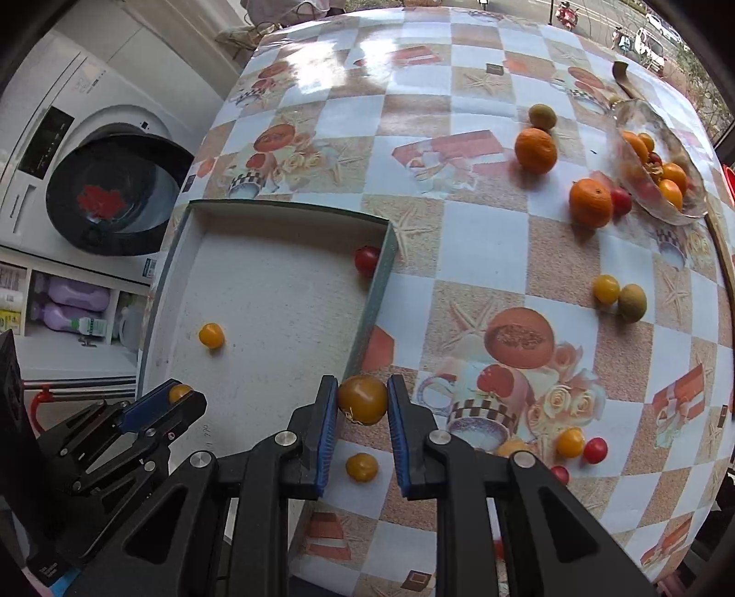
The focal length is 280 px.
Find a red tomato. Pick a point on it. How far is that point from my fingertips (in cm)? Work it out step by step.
Where the fingertips would meet: pixel (362, 391), depth ≈ 12.9 cm
Red tomato: pixel (366, 256), depth ≈ 18.6 cm
Forward = object depth - fingertip depth = 18.6 - 12.9 = 5.7 cm
Right of the fingertips ≈ 0.3 cm
Down from the fingertips ≈ -7.5 cm
Straight-line distance = sqrt(forward^2 + right^2 + down^2) = sqrt(5.7^2 + 0.3^2 + (-7.5)^2) = 9.4 cm
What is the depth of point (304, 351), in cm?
20.7
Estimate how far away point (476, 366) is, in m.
0.177
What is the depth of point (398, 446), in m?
0.078
